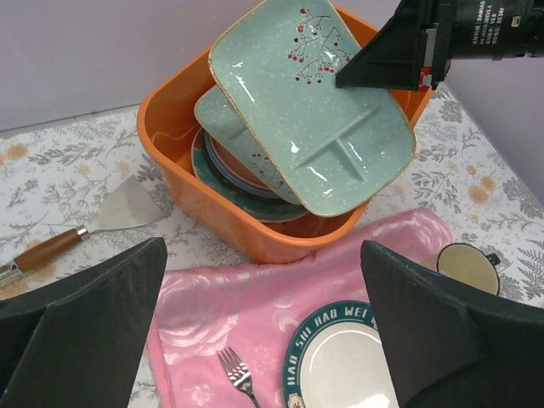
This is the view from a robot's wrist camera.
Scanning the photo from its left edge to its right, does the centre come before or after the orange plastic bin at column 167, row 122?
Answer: after
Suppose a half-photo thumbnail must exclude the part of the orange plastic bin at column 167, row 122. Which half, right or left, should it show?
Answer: right
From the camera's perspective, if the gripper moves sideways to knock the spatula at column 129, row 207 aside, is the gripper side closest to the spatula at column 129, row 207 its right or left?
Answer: left
